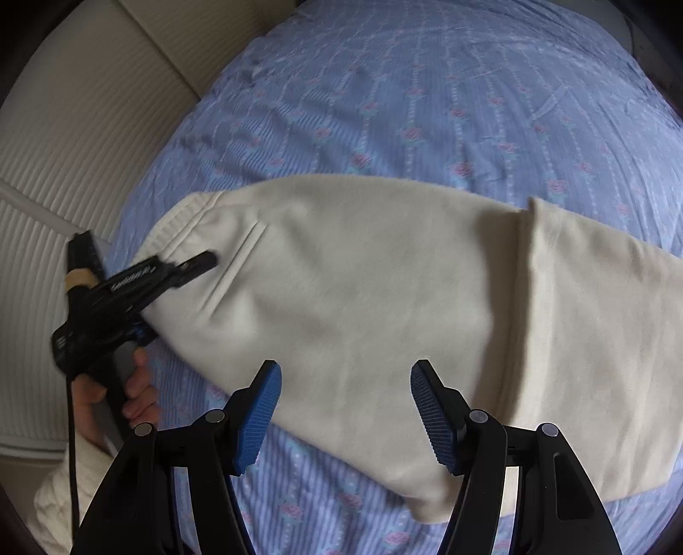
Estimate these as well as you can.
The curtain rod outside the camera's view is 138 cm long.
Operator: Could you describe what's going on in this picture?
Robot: A pale piece of fabric lies partly folded on a patterned cover, with two gripper fingers reaching in from the bottom. At the left, a hand holds a black device beside a ribbed, light-colored surface.
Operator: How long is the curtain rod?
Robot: 138 cm
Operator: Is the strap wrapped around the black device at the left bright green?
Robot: No, the band around that black device is tan.
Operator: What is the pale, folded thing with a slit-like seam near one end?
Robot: A cream-colored piece of fabric, possibly a garment
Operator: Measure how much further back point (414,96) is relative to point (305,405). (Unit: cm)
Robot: About 7.7 centimetres.
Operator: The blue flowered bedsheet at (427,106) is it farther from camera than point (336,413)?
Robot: Yes.
